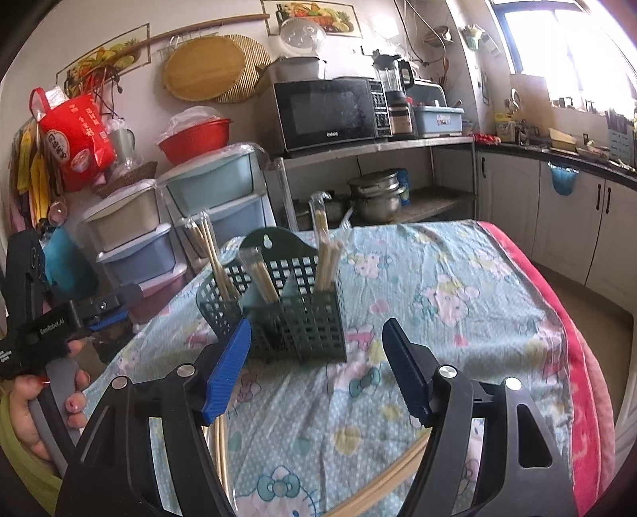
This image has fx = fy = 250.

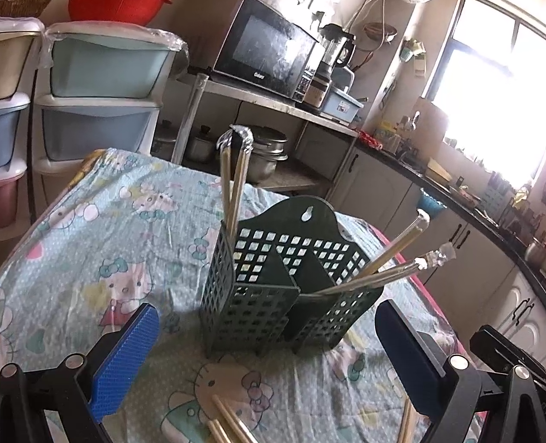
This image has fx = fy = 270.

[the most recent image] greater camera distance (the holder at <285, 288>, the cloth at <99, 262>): The cloth.
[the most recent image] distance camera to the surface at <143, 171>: 50.4 centimeters.
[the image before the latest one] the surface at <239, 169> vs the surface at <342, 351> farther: The surface at <239, 169>.
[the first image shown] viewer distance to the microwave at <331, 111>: 75.9 centimeters.
